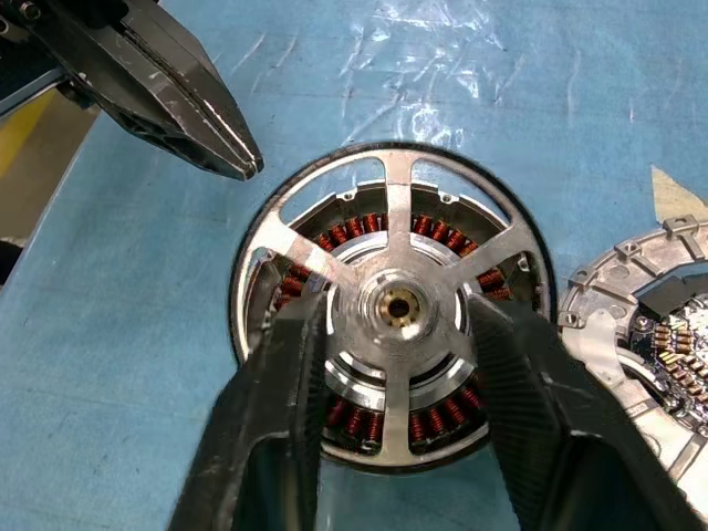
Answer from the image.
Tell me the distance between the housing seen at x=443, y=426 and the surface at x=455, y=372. Around 14mm
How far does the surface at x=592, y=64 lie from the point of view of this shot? Around 214mm
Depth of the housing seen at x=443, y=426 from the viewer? Around 105mm
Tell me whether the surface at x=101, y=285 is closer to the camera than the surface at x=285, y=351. No
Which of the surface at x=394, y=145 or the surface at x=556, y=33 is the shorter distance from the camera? The surface at x=394, y=145
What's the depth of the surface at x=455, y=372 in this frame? Around 104mm
